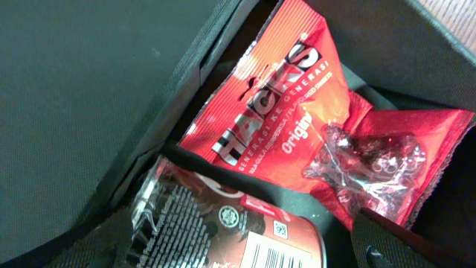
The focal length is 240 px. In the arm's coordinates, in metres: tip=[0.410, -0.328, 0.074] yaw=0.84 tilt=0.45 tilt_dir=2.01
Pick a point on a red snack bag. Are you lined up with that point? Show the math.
Red snack bag: pixel (281, 97)
Spot straight below the gripper: (228, 200)
Error right in the picture: about 0.033 m
Error up in the picture: about 0.053 m
Picture right, in the arm's axes = (cos(yaw), sin(yaw)) = (cos(0.84), sin(0.84)) = (0.667, 0.745)
Picture up, in the arm's axes = (-sin(yaw), cos(yaw)) = (-0.745, 0.667)
Move = error right * picture right + error up * picture up = 0.033 * (0.667, 0.745) + 0.053 * (-0.745, 0.667) = (-0.017, 0.060) m
Target = tip + move = (0.410, -0.328) + (-0.017, 0.060) = (0.393, -0.268) m
Length of the move = sqrt((-0.017)^2 + 0.060^2) = 0.062 m
Lined up (within 0.02 m)? 0.062 >= 0.02, so no
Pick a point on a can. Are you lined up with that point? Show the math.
Can: pixel (205, 226)
Spot straight below the gripper: (228, 200)
Error right in the picture: about -0.011 m
Error up in the picture: about -0.009 m
Picture right, in the arm's axes = (cos(yaw), sin(yaw)) = (cos(0.84), sin(0.84)) = (0.667, 0.745)
Picture up, in the arm's axes = (-sin(yaw), cos(yaw)) = (-0.745, 0.667)
Move = error right * picture right + error up * picture up = -0.011 * (0.667, 0.745) + (-0.009) * (-0.745, 0.667) = (-0.001, -0.014) m
Target = tip + move = (0.410, -0.328) + (-0.001, -0.014) = (0.409, -0.342) m
Length of the move = sqrt((-0.001)^2 + (-0.014)^2) = 0.014 m
Lined up (within 0.02 m)? 0.014 < 0.02, so yes
